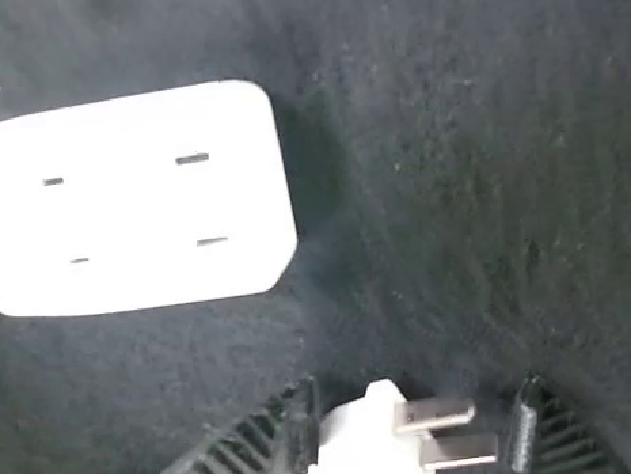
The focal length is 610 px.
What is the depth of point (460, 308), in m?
0.113
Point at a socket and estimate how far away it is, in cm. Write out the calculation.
Position in the image: (114, 197)
Edge pixels: (94, 104), (129, 310)
Apparent size = √((129 - 94)² + (310 - 104)²) = 209 px
Real size ≈ 3.1 cm
Depth = focal length · real size / apparent size = 610 · 3.1 / 209 = 9.0 cm
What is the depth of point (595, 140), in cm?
9.8
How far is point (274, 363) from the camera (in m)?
0.121
